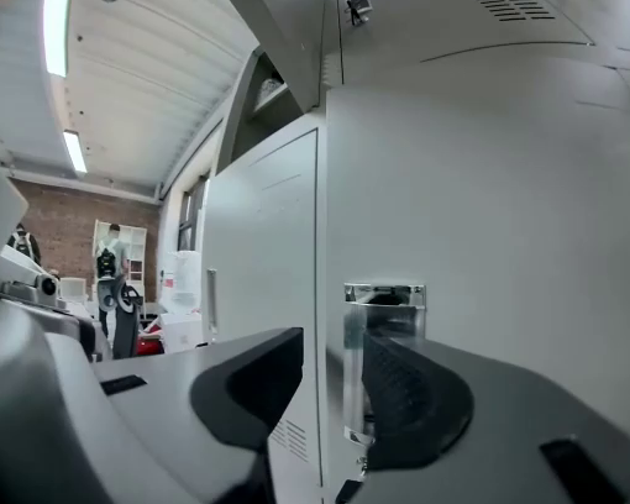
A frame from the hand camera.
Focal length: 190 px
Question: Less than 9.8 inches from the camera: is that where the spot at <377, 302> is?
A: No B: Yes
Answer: B

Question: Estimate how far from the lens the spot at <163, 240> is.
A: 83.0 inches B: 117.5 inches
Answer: B

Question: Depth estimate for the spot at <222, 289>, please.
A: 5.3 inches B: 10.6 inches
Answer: B

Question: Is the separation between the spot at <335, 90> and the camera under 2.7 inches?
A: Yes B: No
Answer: B

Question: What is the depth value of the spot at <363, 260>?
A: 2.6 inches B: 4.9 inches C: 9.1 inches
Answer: B

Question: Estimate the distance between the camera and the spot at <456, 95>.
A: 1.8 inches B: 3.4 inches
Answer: B

